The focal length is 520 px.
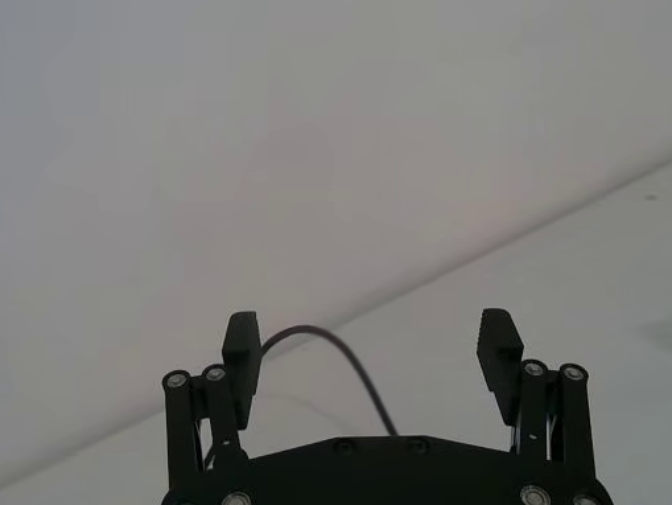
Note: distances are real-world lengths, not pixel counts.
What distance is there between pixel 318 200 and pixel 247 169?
0.193 feet

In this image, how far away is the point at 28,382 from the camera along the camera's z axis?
0.320 m

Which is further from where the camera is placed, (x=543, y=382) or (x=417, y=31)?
(x=417, y=31)

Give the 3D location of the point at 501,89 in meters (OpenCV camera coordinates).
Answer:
(0.138, -0.136, 0.432)

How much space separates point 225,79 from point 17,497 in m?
0.287

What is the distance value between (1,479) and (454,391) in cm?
29.7

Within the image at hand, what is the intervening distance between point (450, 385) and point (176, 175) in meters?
0.214

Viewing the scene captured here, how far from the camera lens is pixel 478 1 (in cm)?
38.9

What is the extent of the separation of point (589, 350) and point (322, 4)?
278 mm

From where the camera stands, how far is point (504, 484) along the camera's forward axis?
0.333 ft

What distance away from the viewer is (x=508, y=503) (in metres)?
0.098

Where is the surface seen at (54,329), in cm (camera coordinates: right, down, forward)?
(-16.9, 4.7, 31.4)

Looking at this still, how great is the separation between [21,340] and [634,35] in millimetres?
545

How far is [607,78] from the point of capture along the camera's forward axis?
478 millimetres

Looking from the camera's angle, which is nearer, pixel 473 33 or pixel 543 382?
pixel 543 382

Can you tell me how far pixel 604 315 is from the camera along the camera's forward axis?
35.5 centimetres

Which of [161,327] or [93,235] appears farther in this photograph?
[161,327]

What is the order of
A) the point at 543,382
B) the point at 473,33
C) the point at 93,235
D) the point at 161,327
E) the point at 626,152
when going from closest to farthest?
the point at 543,382, the point at 93,235, the point at 161,327, the point at 473,33, the point at 626,152

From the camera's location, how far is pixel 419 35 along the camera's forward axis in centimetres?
37.5

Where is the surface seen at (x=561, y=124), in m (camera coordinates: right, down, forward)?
(0.211, -0.119, 0.480)

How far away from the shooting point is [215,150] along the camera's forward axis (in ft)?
1.034

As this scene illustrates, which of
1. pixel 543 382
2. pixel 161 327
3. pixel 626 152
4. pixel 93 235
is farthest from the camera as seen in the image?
pixel 626 152

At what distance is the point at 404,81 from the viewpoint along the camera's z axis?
378mm
